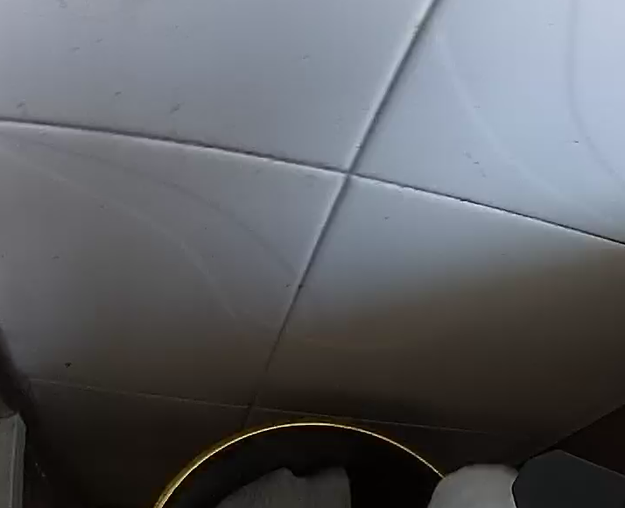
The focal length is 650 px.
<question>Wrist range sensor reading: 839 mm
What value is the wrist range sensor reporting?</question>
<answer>839 mm</answer>
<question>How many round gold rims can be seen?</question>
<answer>Just one</answer>
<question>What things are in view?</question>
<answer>A pale tiled surface with dark seams, a dark round object with a gold rim, some pale rounded shapes at the bottom, and dark shapes in the lower corners.</answer>
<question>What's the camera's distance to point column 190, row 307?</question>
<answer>About 32.1 cm.</answer>
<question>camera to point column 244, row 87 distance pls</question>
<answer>About 20.6 cm.</answer>
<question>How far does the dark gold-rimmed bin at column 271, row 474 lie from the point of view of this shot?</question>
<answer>About 40.4 cm.</answer>
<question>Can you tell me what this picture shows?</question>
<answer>It is a dim close view of a large-tiled, shiny surface, with part of a dark round object with a thin gold edge at the bottom.</answer>
